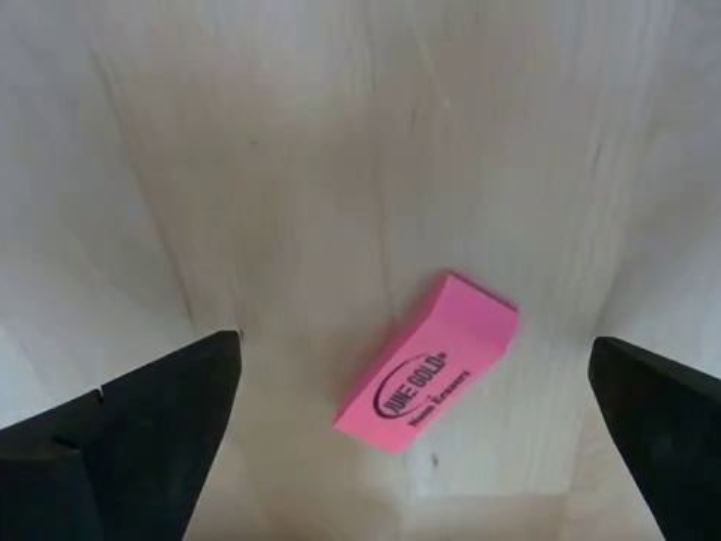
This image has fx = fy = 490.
Prompt: What is the true 3D distance from the small pink eraser at column 424, row 380 to point column 292, row 295 in m? Format: JSON
Response: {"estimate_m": 0.036}

Prompt: what's the real distance point column 555, row 77 to point column 182, row 480
Answer in m. Format: JSON
Response: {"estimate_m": 0.092}

Prompt: Point column 555, row 77 and the small pink eraser at column 424, row 380: which one is nearer to the camera? Format: JSON
Response: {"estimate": "point column 555, row 77"}

Prompt: Along the viewing direction, how far away is point column 191, row 353 in m? Format: JSON
Response: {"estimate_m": 0.092}

Prompt: I want the one farther from the camera, point column 343, row 430 or point column 331, row 95. Format: JSON
Response: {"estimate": "point column 343, row 430"}

Prompt: What distance separates point column 182, row 480 from the camera in m? Format: JSON
Response: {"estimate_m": 0.082}

Prompt: For this image, determine the depth of point column 292, row 295. Answer in m. Format: JSON
Response: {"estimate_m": 0.108}

